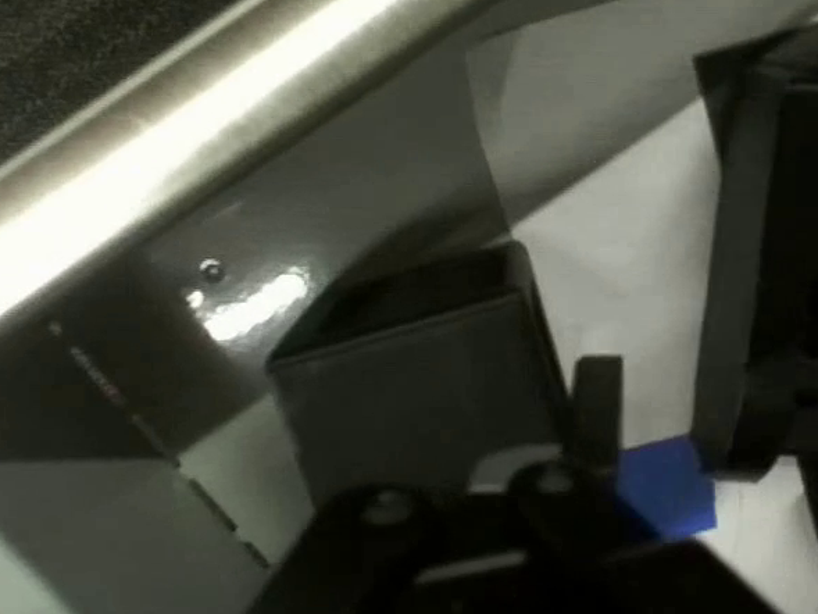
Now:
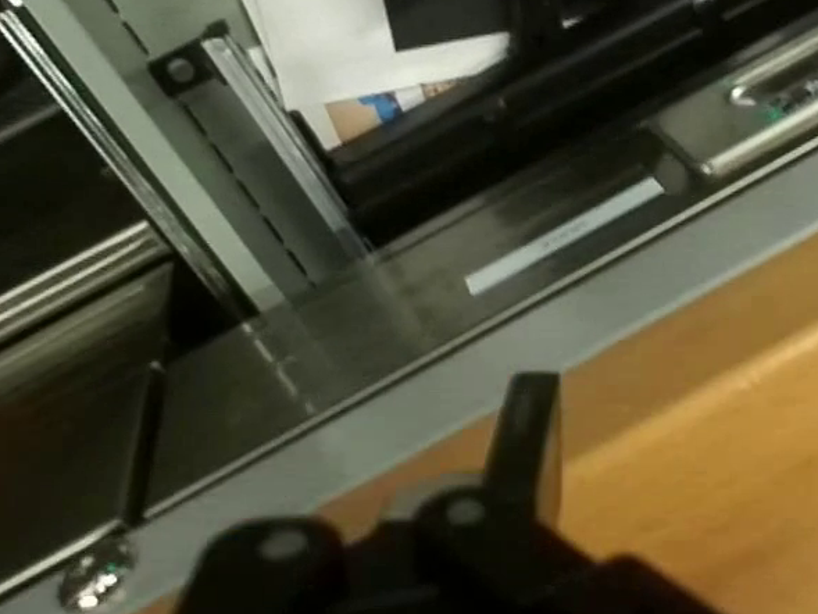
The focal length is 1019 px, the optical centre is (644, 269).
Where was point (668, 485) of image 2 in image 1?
out of view
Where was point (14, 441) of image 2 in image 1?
out of view
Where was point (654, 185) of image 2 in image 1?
out of view
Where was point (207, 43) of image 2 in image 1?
out of view
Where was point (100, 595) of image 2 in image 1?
out of view
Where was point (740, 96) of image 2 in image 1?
out of view
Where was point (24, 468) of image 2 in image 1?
out of view
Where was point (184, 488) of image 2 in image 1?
out of view
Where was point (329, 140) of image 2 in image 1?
out of view
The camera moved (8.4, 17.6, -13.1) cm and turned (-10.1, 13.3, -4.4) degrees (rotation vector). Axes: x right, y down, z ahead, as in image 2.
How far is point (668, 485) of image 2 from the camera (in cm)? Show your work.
Same point in image 1: out of view, so can't triangulate
Depth by eye ≈ 23.6 cm
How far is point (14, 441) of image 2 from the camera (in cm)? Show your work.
Same point in image 1: out of view, so can't triangulate
Depth by eye ≈ 35.0 cm
